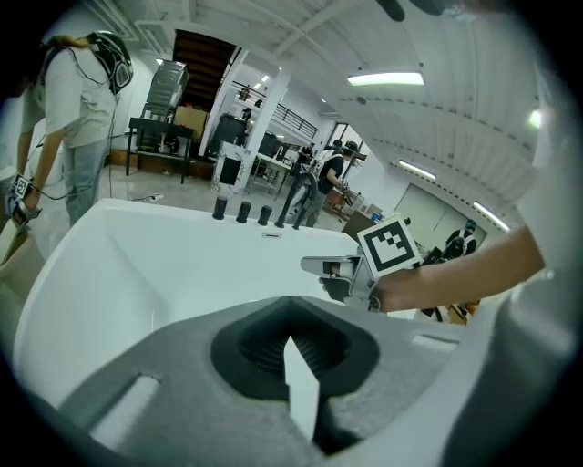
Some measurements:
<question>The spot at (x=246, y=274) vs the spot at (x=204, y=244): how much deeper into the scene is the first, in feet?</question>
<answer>Something like 0.6 ft.</answer>
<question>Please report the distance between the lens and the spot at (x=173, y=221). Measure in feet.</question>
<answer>Looks like 1.3 ft.</answer>
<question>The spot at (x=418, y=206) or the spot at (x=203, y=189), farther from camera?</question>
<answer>That would be the spot at (x=418, y=206).</answer>
